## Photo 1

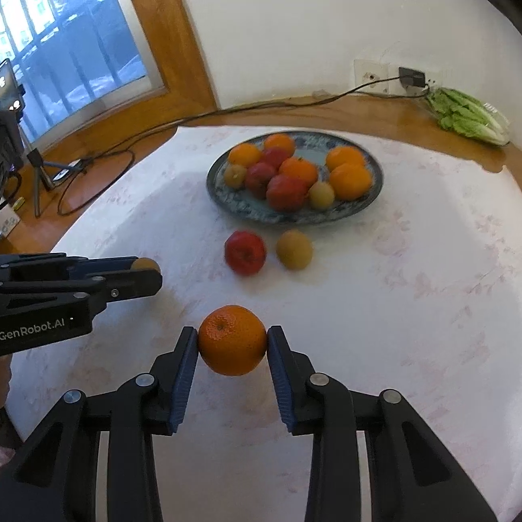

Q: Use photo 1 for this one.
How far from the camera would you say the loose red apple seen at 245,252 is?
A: 16.5cm
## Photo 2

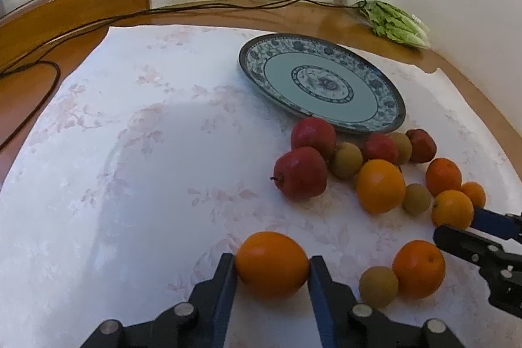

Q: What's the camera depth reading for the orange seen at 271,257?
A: 10.7cm
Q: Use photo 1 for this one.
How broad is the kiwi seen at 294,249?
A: 2.8cm
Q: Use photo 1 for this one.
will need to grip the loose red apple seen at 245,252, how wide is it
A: 2.9cm
